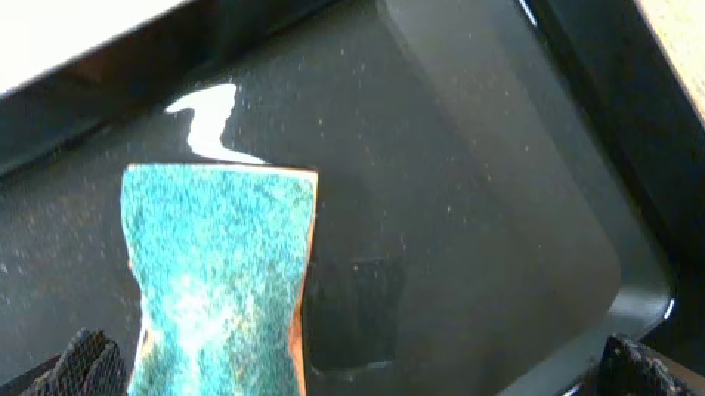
Q: Estimate depth: the spot at pixel (513, 148). [millimeters]
A: 183
Q: From this vantage point, how far off is the spot at pixel (685, 318) (millimeters)?
A: 180
Q: How much is the distance from the spot at pixel (685, 318) to the spot at pixel (565, 9) (millimeters)?
A: 125
Q: In the actual world, the spot at pixel (513, 148) is how far from the spot at pixel (557, 367) (millimeters)?
A: 85
Q: Work out how far the spot at pixel (557, 367) is from the camera's viewpoint. [millimeters]
A: 181
